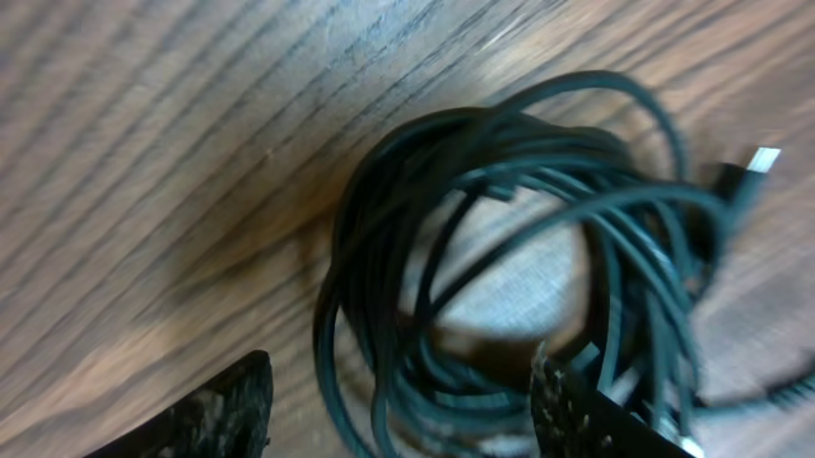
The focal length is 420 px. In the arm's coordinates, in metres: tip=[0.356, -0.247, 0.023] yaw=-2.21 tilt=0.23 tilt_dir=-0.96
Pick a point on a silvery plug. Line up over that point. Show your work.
Silvery plug: at (760, 162)
Going straight down, the gripper lands at: (400, 341)
Offset right in the picture: about 0.109 m
Offset up in the picture: about 0.048 m
Picture right, in the arm's axes = (cos(yaw), sin(yaw)) = (cos(-2.21), sin(-2.21)) = (-0.597, -0.803)
Picture up, in the arm's axes = (-sin(yaw), cos(yaw)) = (0.803, -0.597)
Move = offset right * picture right + offset up * picture up = 0.109 * (-0.597, -0.803) + 0.048 * (0.803, -0.597) = (-0.027, -0.116) m
New position = tip + move = (0.356, -0.247) + (-0.027, -0.116) = (0.329, -0.363) m
Length of the move = sqrt((-0.027)^2 + (-0.116)^2) = 0.119 m
Already lined up (within 0.02 m)? 0.119 >= 0.02, so no
